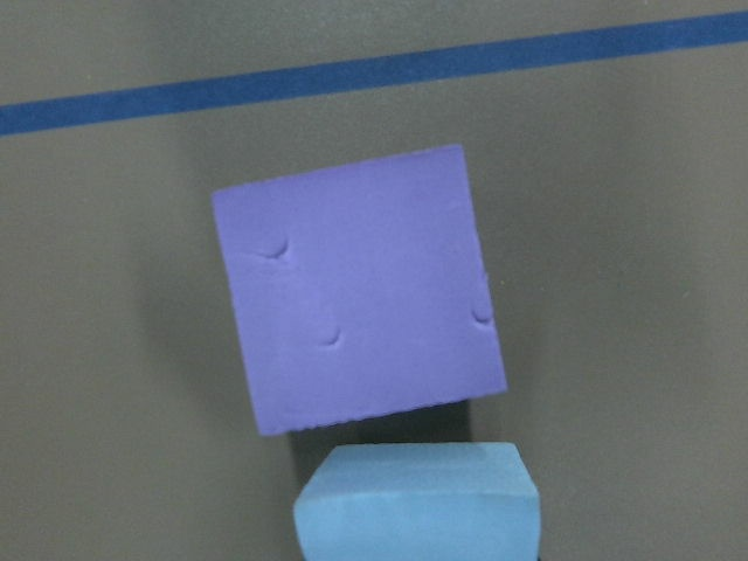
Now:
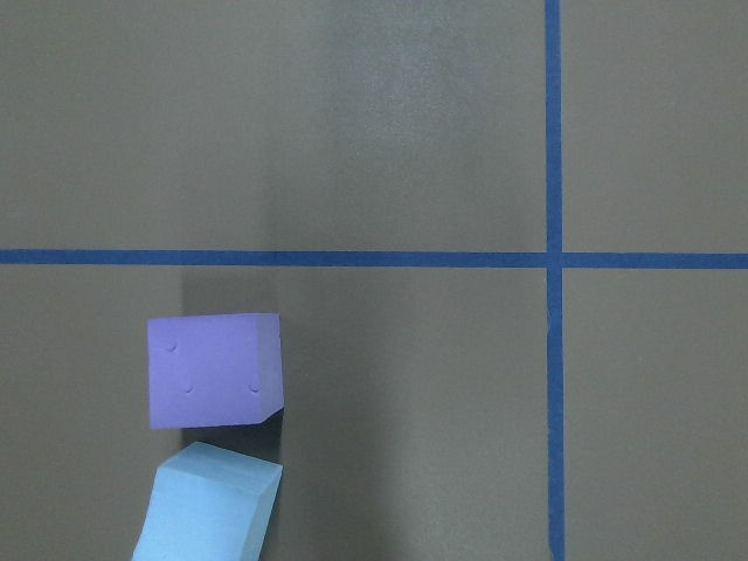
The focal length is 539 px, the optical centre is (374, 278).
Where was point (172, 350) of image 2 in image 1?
[279, 254]
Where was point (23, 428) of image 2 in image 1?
out of view
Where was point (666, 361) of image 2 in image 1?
out of view
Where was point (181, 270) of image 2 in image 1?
[234, 116]
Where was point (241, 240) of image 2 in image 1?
[342, 40]
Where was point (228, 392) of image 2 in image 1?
[424, 331]
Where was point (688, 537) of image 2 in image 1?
out of view
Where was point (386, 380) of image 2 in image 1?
[653, 272]
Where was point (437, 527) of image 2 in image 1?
out of view
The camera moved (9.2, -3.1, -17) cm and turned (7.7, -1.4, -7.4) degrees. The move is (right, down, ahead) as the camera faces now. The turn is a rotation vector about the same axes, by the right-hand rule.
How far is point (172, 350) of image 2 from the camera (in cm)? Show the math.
Match in image 1: (279, 254)
Lens distortion: small
With the camera's turn undone = (279, 254) rotated by (-7.7, 1.4, 7.4) degrees = (292, 315)
Parallax in x = 292 − 172 = 120 px
Pixels from centre = 292 − 374 = -82 px
Depth = (focal length × move right − pixels from centre × move ahead) / parallax = (539 × 9.2 − (-82) × (-17)) / 120 = (4958.8 − 1394) / 120 = 3564.8 / 120 = 29.7 cm
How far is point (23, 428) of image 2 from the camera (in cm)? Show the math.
Match in image 1: out of view, so can't triangulate
Depth by eye ≈ 36.1 cm
